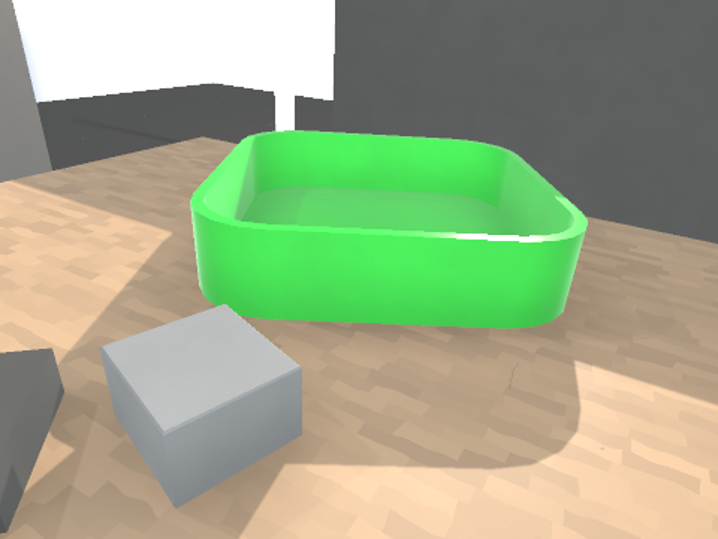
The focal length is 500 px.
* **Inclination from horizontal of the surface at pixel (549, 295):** 90 deg
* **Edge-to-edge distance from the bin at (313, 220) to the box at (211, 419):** 2 inches
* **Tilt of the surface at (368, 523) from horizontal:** 0 deg
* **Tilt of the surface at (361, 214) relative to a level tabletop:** 0 deg
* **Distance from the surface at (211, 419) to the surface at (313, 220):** 10 inches
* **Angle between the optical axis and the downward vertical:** 63 deg
